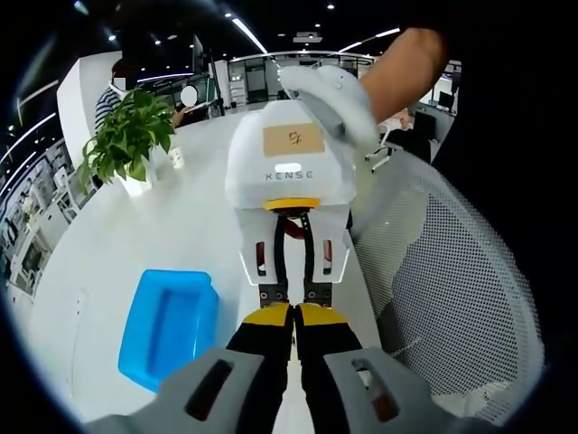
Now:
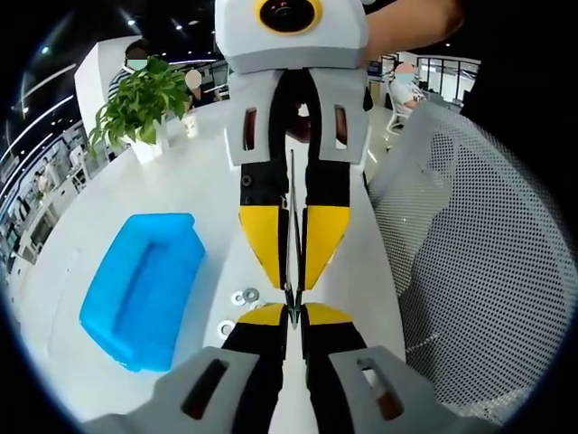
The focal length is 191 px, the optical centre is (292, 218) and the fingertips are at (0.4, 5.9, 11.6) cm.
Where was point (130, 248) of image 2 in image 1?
[150, 300]
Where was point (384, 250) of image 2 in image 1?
[363, 279]
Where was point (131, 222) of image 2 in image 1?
[147, 278]
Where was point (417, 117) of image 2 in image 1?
[395, 164]
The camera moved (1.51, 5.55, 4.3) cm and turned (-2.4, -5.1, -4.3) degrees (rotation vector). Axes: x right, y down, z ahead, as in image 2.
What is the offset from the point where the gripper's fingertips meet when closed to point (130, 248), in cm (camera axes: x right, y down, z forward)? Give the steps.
Match in image 1: (150, 300)
Lens distortion: large, but it has little effect on this depth
With the camera's turn undone = (150, 300) rotated by (2.4, 5.1, 4.3) degrees = (172, 277)
Shift in x = 172 - 130 = 42 px
Pixels from centre = 172 - 292 = -120 px
Depth = (focal length · move right - pixels from centre · move ahead) / shift = (191 · 1.51 - (-120) · 4.3) / 42 = (288.41 - (-516)) / 42 = 804.41 / 42 = 19.2 cm
Right of the camera ≈ -22.5 cm
Down from the camera ≈ 4.2 cm
Offset = (right, down, depth) - fingertips = (-22.5, 4.2, 19.2) - (0.4, 5.9, 11.6) = (-22.9, -1.7, 7.6) cm
Between the fingers? no
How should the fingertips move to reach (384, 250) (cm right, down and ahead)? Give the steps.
Match in image 1: (363, 279)
Lens distortion: too large to triangulate
Depth by eye ≈ 19.5 cm
Right of the camera ≈ 10.3 cm
Down from the camera ≈ 3.6 cm
Offset = (right, down, depth) - fingertips = (10.3, 3.6, 19.5) - (0.4, 5.9, 11.6) = (9.9, -2.3, 7.9) cm
Between the fingers? no
